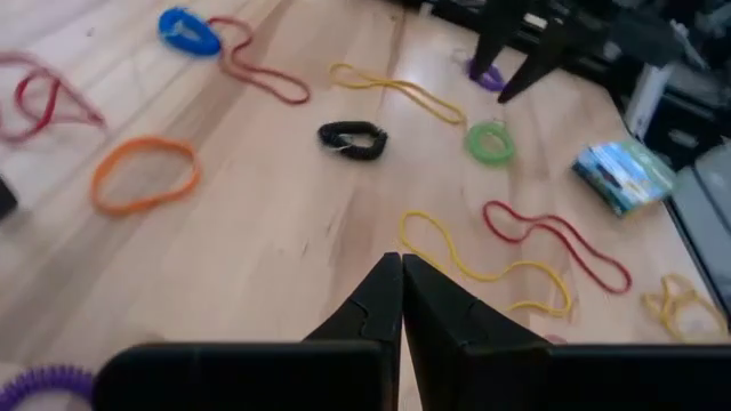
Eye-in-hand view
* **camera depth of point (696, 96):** 589 millimeters
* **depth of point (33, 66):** 254 millimeters
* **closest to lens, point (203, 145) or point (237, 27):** point (203, 145)
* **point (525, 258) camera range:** 284 millimeters
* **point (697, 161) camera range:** 602 millimeters
